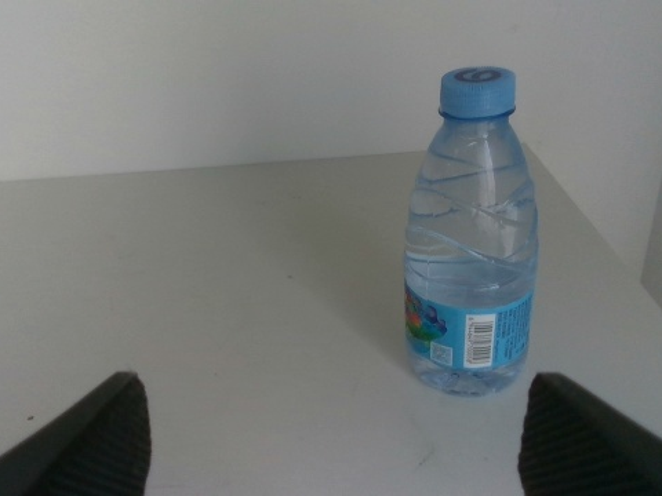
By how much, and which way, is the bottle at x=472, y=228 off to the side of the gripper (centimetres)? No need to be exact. right: 7 centimetres
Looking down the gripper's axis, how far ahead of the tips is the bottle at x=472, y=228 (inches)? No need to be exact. 7 inches
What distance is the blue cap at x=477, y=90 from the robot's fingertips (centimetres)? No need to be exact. 19 centimetres
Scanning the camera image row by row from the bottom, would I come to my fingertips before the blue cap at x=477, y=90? yes
